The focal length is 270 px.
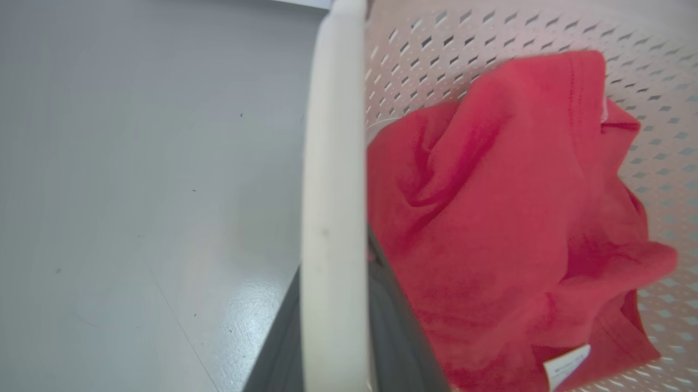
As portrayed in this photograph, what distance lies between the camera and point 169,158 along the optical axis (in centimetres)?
18.1

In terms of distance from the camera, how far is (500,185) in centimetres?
12.9

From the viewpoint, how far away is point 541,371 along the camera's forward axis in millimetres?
136

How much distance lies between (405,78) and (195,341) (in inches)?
8.73

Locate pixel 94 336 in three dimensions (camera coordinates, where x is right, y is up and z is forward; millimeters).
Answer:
(-175, -103, 175)

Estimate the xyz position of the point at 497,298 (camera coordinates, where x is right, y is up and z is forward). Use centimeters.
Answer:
(7.2, -5.3, 12.5)

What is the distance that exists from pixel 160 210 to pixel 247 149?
7.6 cm

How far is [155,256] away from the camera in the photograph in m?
0.183

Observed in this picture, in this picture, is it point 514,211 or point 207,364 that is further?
point 207,364

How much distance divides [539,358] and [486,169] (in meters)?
0.107

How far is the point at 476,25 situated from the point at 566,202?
99 mm

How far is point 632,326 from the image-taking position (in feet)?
0.511

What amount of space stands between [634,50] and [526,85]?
0.068 meters

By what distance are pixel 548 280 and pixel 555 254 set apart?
1.2cm

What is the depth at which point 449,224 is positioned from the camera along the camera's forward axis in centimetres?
13.1

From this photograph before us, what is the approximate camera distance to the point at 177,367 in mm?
179

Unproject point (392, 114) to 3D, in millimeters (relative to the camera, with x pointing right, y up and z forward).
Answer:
(29, 47, 169)

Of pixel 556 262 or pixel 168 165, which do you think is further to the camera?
pixel 168 165

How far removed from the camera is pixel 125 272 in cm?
18.0

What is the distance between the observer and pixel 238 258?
18.1cm
